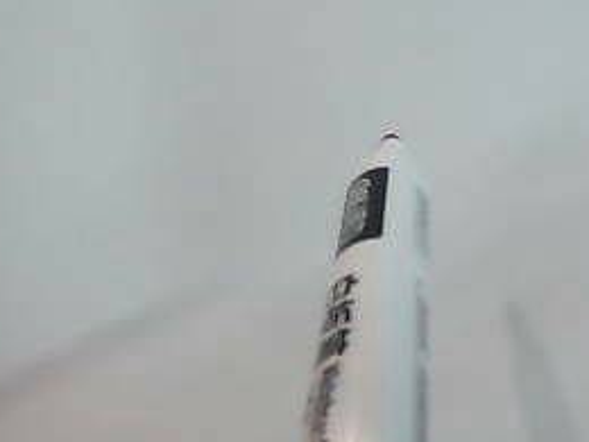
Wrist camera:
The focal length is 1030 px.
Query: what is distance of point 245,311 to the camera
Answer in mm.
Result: 452mm
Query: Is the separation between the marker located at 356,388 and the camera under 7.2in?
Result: Yes
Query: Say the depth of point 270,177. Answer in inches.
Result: 16.1in
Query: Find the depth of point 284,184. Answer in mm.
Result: 405mm
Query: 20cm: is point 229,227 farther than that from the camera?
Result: Yes
